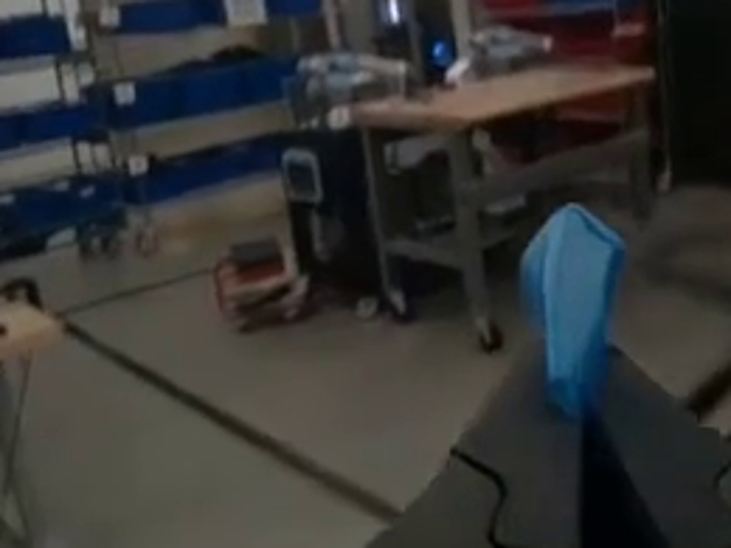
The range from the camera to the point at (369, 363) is 394cm.
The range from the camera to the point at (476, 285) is 378cm.
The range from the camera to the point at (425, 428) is 330cm.
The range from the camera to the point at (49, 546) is 289cm.
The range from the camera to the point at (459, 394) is 350cm.
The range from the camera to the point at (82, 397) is 406cm.
